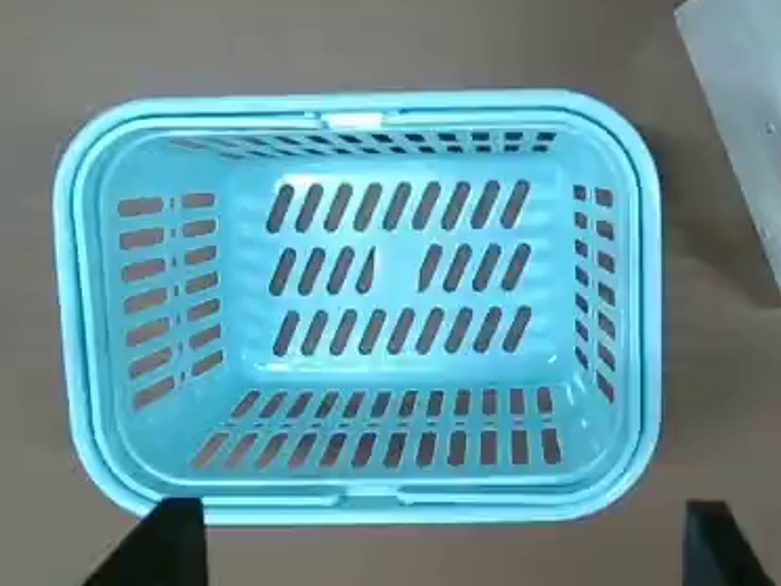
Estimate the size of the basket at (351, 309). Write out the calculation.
Physical size ≈ 32.0 cm
Opposite edges: (61, 316), (660, 302)
Apparent size = √((660 - 61)² + (316 - 302)²) = 599 px
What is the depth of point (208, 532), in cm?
63.7
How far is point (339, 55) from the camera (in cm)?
59.7
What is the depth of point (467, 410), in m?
0.559
